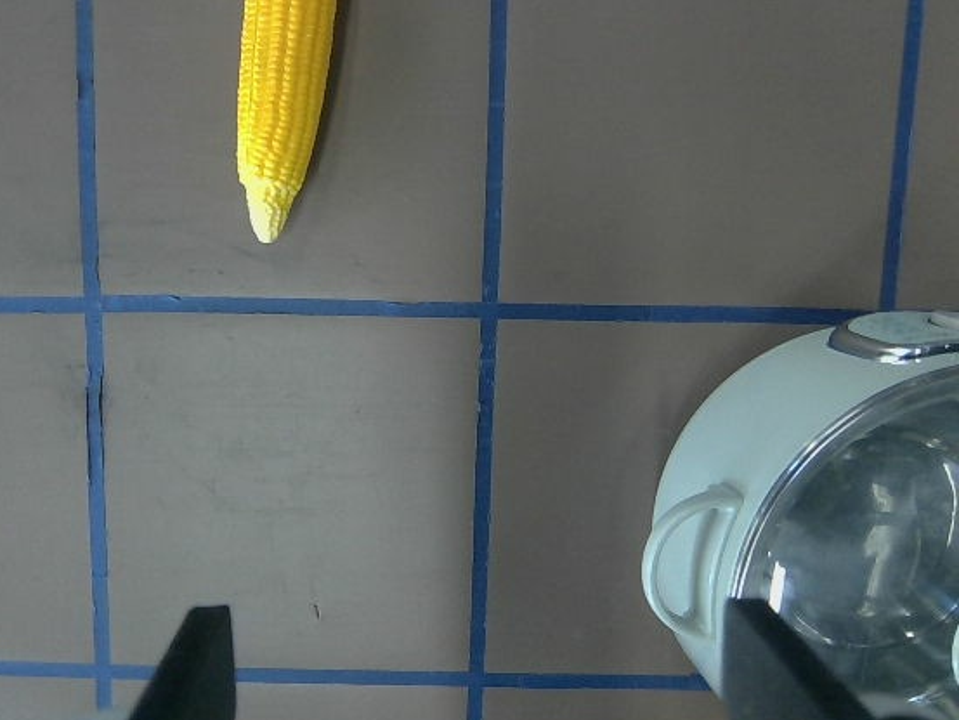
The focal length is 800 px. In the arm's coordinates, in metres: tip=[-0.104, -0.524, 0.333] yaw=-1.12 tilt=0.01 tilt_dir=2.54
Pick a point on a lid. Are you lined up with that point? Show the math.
Lid: pixel (852, 542)
Going straight down, the gripper lands at: (436, 366)
Offset right in the image ~ 0.232 m
Offset up in the image ~ -0.094 m
Image right, in the arm's axes = (cos(yaw), sin(yaw)) = (cos(-1.12), sin(-1.12)) = (0.436, -0.900)
Image up, in the arm's axes = (-sin(yaw), cos(yaw)) = (0.900, 0.436)
Move = offset right * image right + offset up * image up = 0.232 * (0.436, -0.900) + (-0.094) * (0.900, 0.436) = (0.017, -0.250) m
Goal = tip + move = (-0.104, -0.524) + (0.017, -0.250) = (-0.087, -0.774) m
Length of the move = sqrt(0.017**2 + (-0.250)**2) = 0.251 m
Lined up (within 0.02 m)? 0.251 >= 0.02, so no
